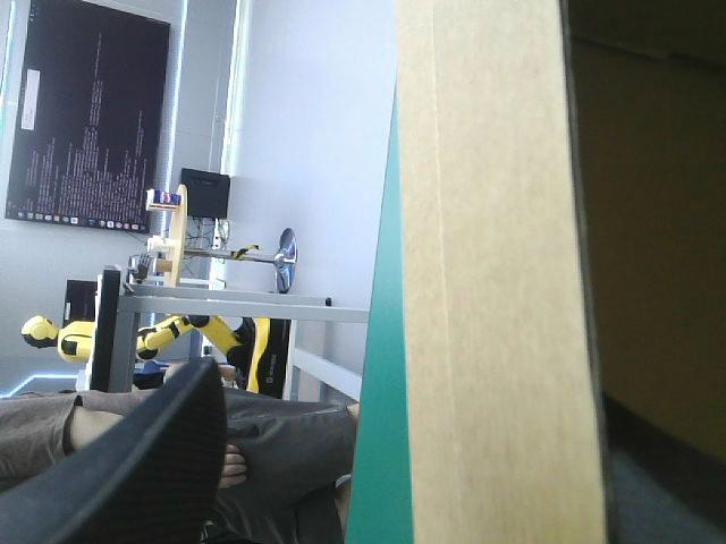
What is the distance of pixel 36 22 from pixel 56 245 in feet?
5.72

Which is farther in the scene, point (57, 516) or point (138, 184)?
point (138, 184)

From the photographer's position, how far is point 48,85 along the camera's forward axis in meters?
4.44

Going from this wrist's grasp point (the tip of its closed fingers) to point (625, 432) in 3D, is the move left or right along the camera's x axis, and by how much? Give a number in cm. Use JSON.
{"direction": "right", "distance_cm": 3.7}

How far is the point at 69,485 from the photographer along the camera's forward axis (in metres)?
0.07

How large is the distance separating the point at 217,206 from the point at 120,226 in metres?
0.80

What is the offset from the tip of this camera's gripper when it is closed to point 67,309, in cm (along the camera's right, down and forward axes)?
(-228.6, 48.7, 432.8)

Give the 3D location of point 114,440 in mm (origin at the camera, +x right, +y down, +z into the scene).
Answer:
(-37, 30, 86)

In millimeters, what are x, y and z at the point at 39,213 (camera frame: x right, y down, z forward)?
(-2503, -240, 4445)

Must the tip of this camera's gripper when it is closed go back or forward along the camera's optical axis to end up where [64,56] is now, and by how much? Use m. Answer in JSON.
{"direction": "forward", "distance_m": 4.362}

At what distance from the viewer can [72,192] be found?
453.9 cm

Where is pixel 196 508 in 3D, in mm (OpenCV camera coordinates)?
(-29, 47, 101)

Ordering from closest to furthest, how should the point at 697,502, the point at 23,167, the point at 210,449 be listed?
the point at 697,502 → the point at 210,449 → the point at 23,167

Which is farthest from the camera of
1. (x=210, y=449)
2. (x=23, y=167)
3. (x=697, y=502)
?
(x=23, y=167)

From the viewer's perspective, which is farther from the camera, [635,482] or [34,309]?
[34,309]

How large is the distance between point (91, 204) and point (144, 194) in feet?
1.35

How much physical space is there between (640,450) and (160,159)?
199.57 inches

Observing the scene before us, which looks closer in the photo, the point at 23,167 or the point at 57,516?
the point at 57,516

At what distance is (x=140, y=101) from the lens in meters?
4.72

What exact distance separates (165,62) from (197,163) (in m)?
0.88

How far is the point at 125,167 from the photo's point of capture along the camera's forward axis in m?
4.69

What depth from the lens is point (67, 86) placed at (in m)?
4.50

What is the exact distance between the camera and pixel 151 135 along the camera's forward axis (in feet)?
15.64

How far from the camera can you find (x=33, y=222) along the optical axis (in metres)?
4.43

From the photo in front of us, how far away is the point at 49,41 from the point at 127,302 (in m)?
3.45

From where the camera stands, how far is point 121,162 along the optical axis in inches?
184.25

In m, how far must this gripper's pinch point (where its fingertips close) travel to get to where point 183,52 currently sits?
5.27
